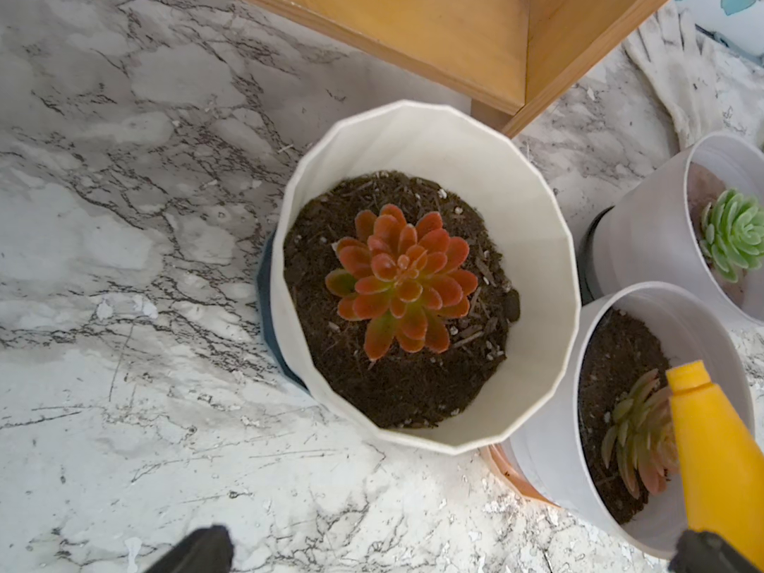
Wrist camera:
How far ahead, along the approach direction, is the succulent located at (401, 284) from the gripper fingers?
0.118 metres
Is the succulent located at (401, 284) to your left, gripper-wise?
Yes
